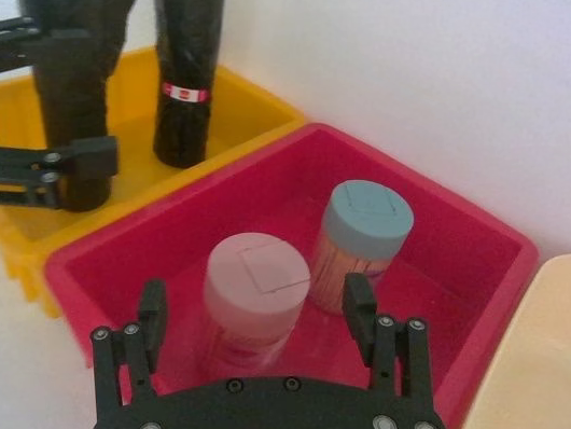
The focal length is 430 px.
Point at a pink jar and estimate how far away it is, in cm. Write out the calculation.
Pixel: (253, 267)
Edge pixels: (205, 304), (301, 306)
Size in the image = sqrt((301 - 205)**2 + (306 - 304)**2) = 96 px
Real size ~ 4.5 cm
Distance from the camera = focal length * real size / size in the image = 430 * 4.5 / 96 = 20.2 cm
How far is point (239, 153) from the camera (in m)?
0.292
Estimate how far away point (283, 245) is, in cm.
21.4
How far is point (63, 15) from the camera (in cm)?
22.0
